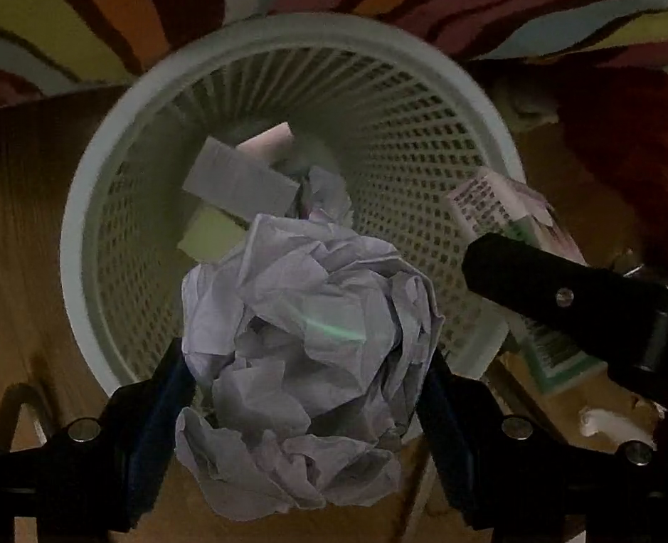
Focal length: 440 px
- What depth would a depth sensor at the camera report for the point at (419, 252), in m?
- 0.322 m
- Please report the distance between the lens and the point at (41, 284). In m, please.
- 0.368 m
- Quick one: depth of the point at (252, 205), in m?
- 0.334 m
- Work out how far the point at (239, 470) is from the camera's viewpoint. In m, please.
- 0.082 m
